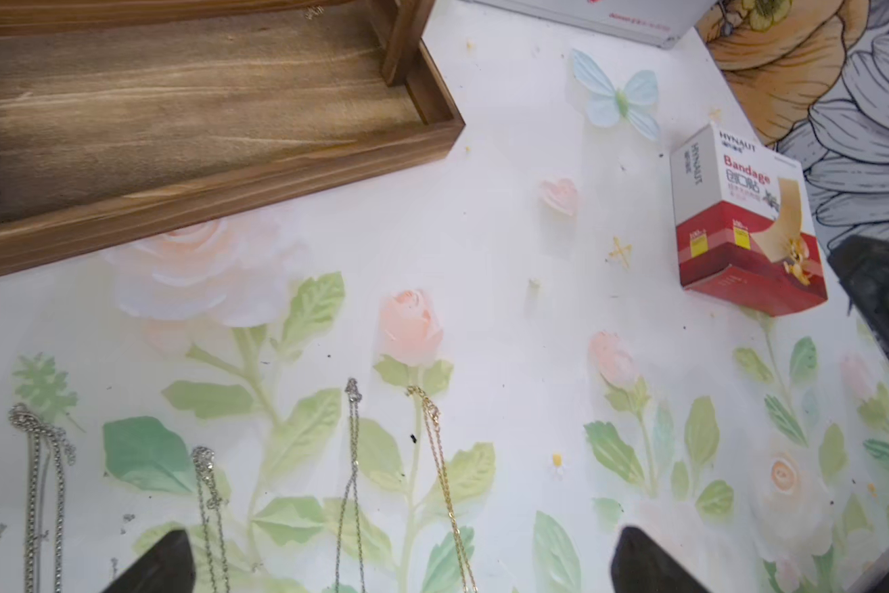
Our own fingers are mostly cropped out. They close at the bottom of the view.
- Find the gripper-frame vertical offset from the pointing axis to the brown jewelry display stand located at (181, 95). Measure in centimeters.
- up by 6.5 centimeters
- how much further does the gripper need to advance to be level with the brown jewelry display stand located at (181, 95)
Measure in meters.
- 0.264 meters
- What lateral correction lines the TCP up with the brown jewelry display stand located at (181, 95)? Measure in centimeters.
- left by 15.0 centimeters
